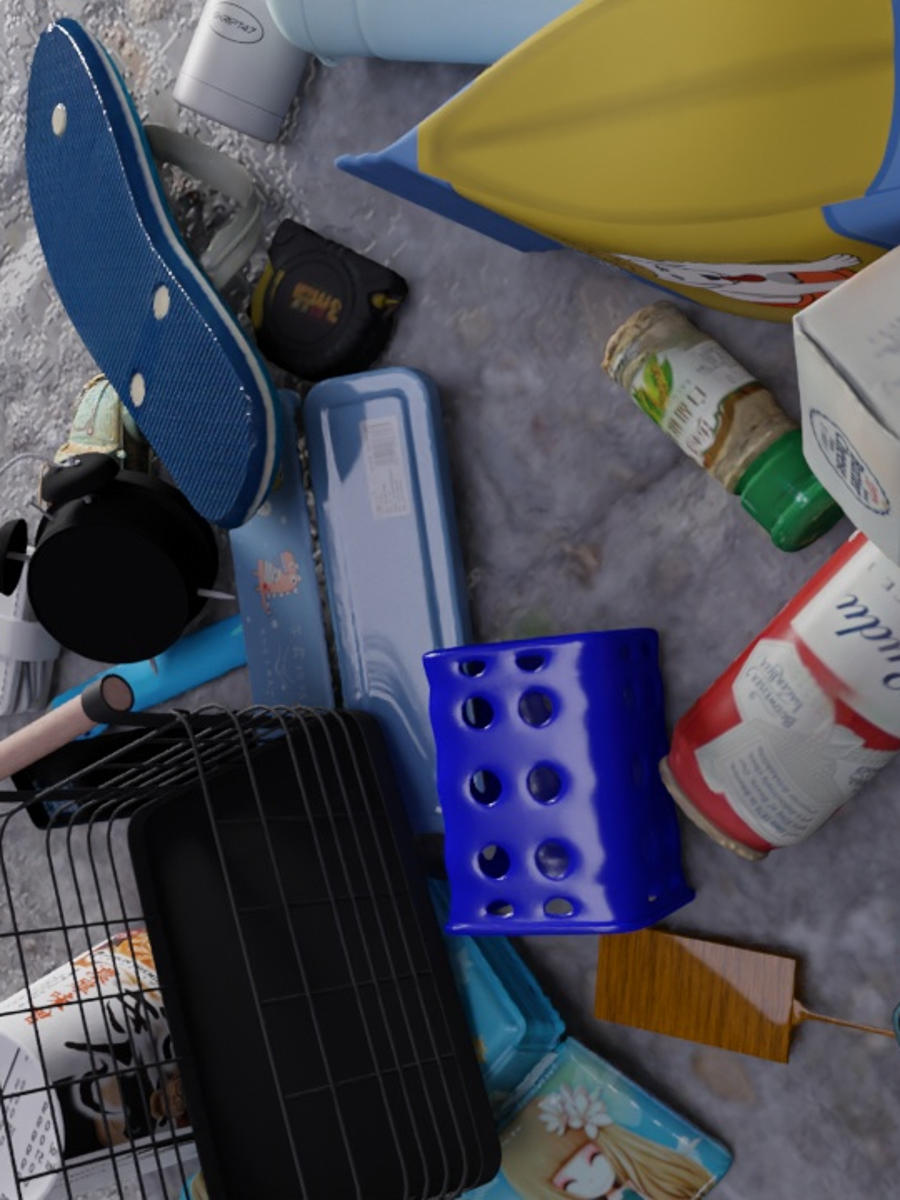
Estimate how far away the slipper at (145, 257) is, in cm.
72.0
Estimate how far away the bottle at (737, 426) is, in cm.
60.2
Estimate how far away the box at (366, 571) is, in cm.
69.1
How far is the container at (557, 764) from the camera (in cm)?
62.4
